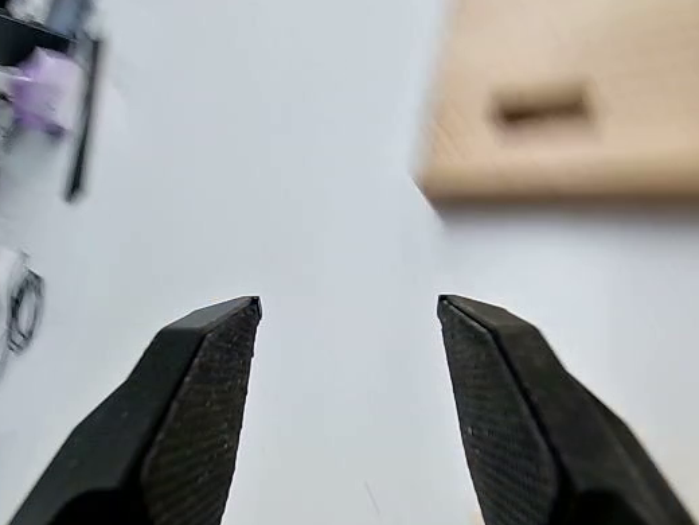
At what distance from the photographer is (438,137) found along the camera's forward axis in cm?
18.7

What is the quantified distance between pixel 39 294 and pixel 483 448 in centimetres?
60.2

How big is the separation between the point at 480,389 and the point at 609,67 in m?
0.138

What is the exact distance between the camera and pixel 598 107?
151mm

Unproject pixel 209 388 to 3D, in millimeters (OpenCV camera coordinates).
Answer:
(-25, 22, 70)

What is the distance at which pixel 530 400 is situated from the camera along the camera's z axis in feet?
0.198

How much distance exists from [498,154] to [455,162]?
18 mm

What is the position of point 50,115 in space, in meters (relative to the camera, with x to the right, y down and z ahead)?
(-0.442, -0.217, 0.599)

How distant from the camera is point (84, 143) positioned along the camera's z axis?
55.4cm

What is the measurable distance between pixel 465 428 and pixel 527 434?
1.07 inches

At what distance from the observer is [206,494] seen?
0.067 metres

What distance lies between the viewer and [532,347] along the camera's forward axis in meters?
0.069

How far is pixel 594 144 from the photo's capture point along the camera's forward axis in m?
0.148

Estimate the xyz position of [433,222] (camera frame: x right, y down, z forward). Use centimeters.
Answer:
(4.1, -1.9, 20.0)

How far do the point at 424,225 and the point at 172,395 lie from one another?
161mm

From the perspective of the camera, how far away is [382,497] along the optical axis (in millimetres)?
177

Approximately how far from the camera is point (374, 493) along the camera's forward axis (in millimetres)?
179
